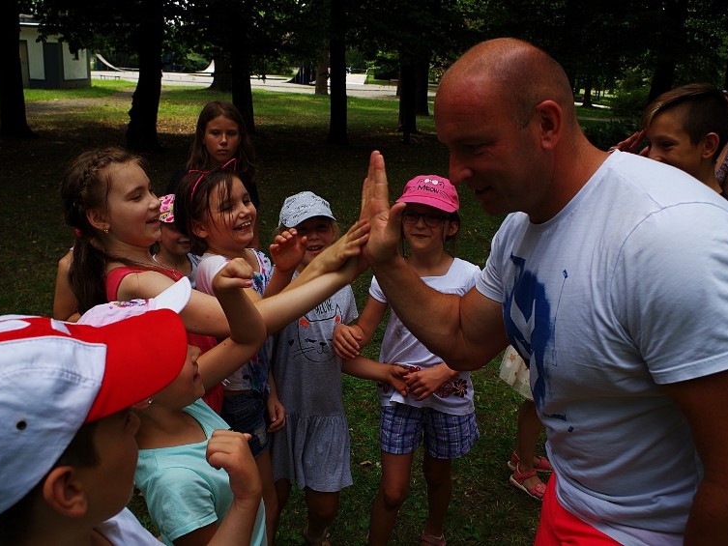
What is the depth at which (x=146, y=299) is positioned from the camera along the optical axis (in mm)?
2644

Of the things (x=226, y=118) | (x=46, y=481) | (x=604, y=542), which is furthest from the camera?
(x=226, y=118)

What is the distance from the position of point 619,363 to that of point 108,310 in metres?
1.49

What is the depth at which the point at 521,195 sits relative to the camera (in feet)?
6.64

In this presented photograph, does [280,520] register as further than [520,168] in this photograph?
Yes

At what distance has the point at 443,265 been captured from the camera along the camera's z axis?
11.8 feet

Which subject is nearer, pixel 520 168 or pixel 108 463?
pixel 108 463

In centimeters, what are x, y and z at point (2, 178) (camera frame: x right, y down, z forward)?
(-641, -168, 1197)

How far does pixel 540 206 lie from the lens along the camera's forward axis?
204 cm

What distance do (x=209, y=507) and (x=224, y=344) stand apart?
588mm

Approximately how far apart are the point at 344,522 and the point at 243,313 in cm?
214

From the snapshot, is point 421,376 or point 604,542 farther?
point 421,376

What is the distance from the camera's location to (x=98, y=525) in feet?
5.52

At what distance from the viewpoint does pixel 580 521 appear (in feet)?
6.65

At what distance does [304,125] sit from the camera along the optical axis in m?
22.0

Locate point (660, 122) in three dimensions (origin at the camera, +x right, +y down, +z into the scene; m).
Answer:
(1.64, -0.83, 3.72)

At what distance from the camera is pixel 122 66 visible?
62548 millimetres

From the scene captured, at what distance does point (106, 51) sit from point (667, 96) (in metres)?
21.5

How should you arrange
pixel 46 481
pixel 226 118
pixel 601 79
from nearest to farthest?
pixel 46 481 < pixel 226 118 < pixel 601 79

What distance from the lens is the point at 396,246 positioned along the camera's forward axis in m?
2.58

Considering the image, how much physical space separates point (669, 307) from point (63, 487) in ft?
4.67

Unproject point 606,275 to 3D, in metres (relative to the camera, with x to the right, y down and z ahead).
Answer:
(0.63, 0.01, 1.76)

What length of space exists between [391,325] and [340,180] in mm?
9849
